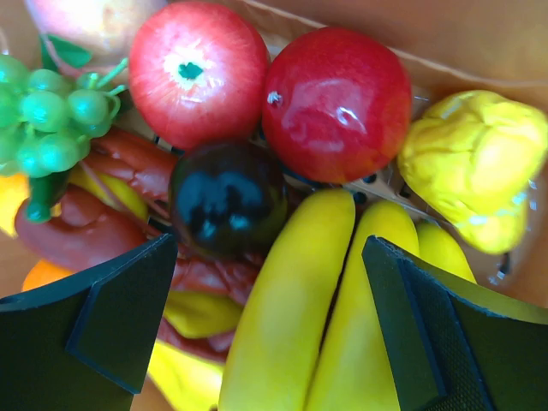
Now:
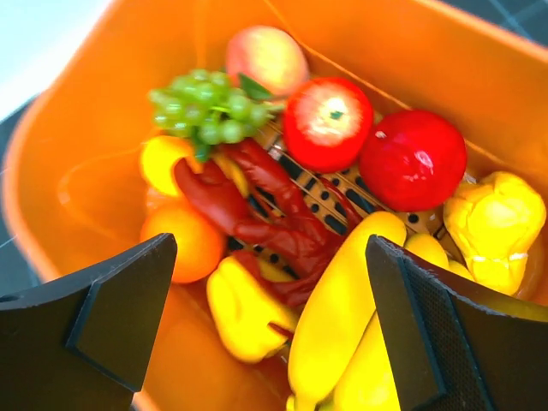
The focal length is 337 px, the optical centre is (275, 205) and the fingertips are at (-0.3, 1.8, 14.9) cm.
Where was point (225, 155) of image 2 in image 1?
[92, 170]
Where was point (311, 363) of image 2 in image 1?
out of view
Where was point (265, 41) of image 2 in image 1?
out of view
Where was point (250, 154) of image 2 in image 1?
[125, 159]
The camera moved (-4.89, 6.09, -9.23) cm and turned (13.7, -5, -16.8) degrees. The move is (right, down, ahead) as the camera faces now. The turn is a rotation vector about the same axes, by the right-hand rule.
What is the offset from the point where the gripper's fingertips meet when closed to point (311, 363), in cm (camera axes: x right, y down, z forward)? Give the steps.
In image 1: out of view, so can't triangulate
Depth by eye ≈ 19.0 cm
Right of the camera = (x − centre x) × depth ÷ focal length = (311 − 275) × 19.0 ÷ 337 = 2.0 cm
Down from the camera = (y − centre y) × depth ÷ focal length = (363 − 205) × 19.0 ÷ 337 = 8.9 cm
From the fingertips = (right, down, depth) − fingertips = (2.0, 8.9, 19.0) − (-0.3, 1.8, 14.9) = (2.3, 7.1, 4.1) cm
Is that point where the fingertips would close? no
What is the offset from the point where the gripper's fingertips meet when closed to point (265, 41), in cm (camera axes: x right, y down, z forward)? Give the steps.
In image 1: out of view, so can't triangulate
Depth by eye ≈ 27.4 cm
Right of the camera = (x − centre x) × depth ÷ focal length = (265 − 275) × 27.4 ÷ 337 = -0.8 cm
Down from the camera = (y − centre y) × depth ÷ focal length = (41 − 205) × 27.4 ÷ 337 = -13.3 cm
From the fingertips = (right, down, depth) − fingertips = (-0.8, -13.3, 27.4) − (-0.3, 1.8, 14.9) = (-0.5, -15.1, 12.5) cm
Is that point where the fingertips would close? no
